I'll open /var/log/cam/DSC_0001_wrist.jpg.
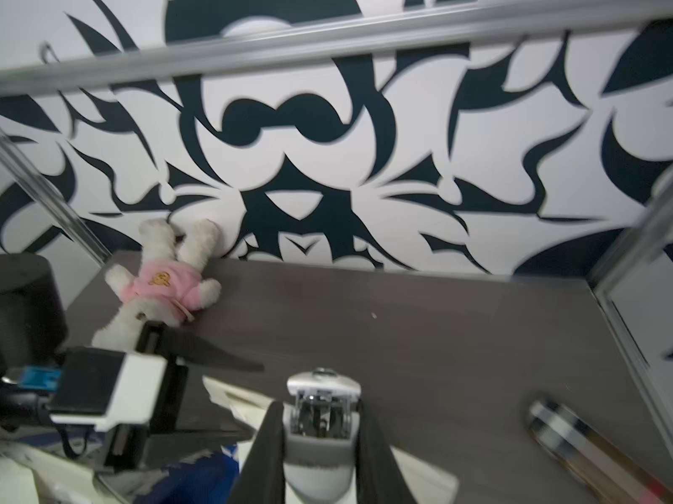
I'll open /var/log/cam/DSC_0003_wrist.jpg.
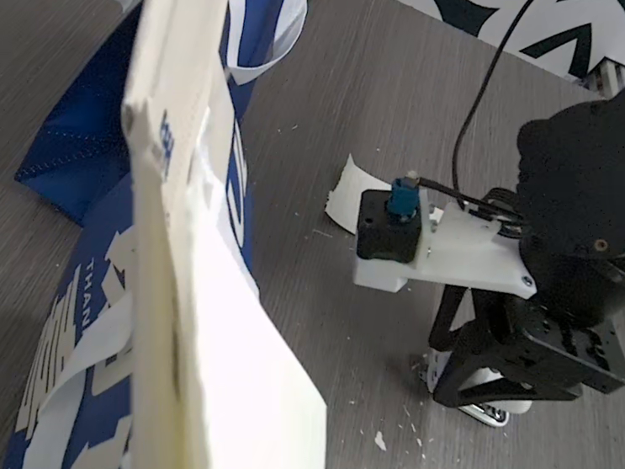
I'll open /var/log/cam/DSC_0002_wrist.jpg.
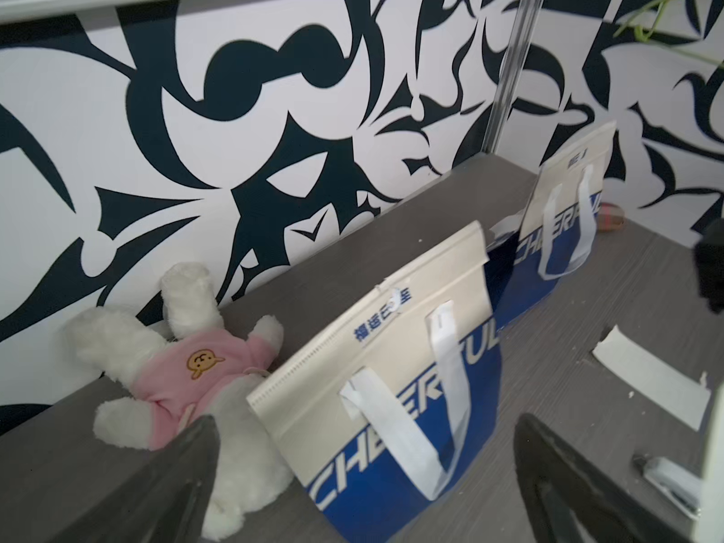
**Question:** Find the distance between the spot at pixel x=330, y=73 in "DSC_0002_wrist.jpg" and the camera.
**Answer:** around 449 mm

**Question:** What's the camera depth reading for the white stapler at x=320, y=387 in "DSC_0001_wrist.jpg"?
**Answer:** around 82 mm

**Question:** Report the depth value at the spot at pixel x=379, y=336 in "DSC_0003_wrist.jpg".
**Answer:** around 433 mm

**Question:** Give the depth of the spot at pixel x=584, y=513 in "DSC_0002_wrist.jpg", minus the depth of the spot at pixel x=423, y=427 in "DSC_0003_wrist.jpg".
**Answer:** -341 mm

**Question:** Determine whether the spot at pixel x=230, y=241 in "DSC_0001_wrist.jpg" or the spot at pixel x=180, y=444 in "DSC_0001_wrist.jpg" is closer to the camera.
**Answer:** the spot at pixel x=180, y=444 in "DSC_0001_wrist.jpg"

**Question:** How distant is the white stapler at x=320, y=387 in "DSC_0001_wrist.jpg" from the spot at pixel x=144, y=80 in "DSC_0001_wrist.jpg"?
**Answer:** around 560 mm

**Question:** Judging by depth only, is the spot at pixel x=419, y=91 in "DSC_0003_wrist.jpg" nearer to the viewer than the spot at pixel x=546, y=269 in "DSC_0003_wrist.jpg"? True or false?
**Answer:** false

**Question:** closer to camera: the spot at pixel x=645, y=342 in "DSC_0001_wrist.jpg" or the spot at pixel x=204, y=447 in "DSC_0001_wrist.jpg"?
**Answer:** the spot at pixel x=204, y=447 in "DSC_0001_wrist.jpg"

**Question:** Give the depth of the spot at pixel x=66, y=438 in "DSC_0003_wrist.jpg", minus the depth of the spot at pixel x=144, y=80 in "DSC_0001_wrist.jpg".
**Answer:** -305 mm

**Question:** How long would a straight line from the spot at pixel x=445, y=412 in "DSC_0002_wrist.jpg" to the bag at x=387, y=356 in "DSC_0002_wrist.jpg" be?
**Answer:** around 92 mm

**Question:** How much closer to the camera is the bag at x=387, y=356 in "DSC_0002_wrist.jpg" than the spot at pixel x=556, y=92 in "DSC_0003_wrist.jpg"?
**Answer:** 517 mm

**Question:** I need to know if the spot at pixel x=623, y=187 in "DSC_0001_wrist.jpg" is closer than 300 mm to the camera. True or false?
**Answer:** false

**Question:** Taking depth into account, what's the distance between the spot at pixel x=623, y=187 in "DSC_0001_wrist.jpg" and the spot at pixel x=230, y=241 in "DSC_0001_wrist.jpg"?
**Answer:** around 726 mm

